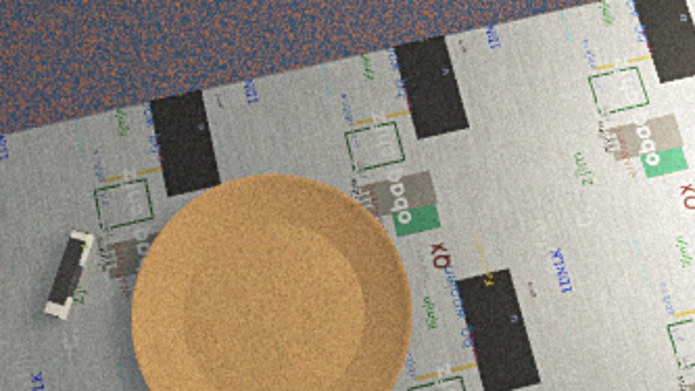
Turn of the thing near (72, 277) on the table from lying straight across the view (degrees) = 75
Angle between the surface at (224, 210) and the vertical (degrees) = 69
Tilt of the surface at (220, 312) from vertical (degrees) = 90
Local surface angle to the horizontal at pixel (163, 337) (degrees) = 20
